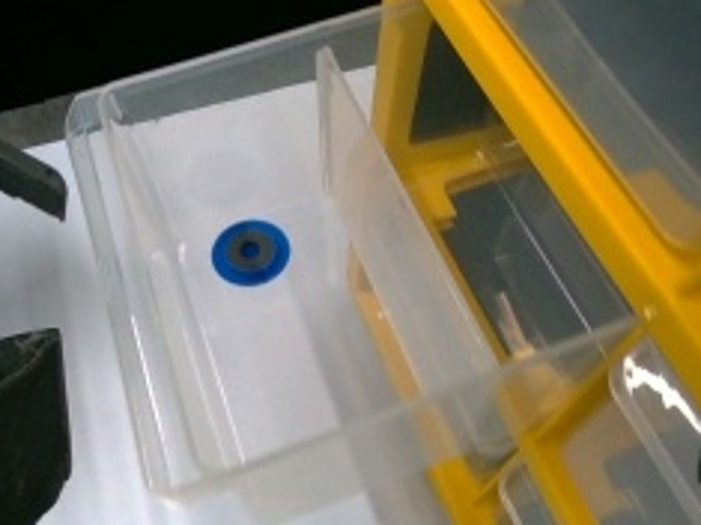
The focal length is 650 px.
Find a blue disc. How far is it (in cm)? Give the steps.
Position in the image: (252, 246)
Edges: (213, 253), (287, 253)
Size in pixels = 287 - 213 = 74 px
Real size ~ 2.8 cm
Distance = focal length * real size / size in pixels = 650 * 2.8 / 74 = 24.6 cm
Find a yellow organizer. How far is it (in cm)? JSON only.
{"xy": [684, 96], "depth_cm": 12.3}
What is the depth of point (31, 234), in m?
0.396
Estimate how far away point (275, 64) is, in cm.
20.0
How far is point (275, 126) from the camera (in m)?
0.220
